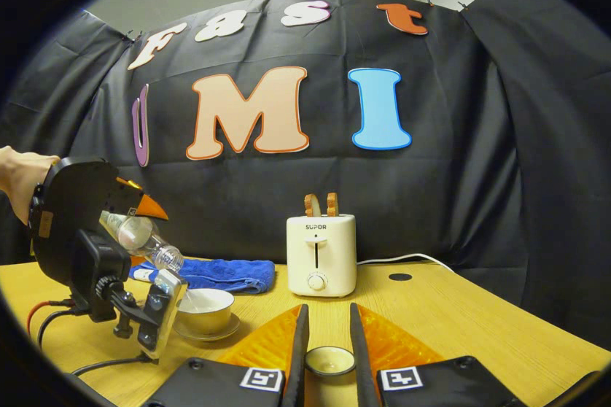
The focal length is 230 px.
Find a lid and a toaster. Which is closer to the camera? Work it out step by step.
Lid: pixel (329, 362), depth: about 9.7 cm
Toaster: pixel (320, 254), depth: about 41.0 cm
Comparison: 9.7 < 41.0
Closer: lid
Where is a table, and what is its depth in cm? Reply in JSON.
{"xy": [449, 316], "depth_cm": 29.5}
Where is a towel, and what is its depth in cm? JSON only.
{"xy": [222, 275], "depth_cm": 45.7}
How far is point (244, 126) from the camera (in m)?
0.609
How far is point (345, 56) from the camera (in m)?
0.615
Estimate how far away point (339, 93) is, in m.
0.622
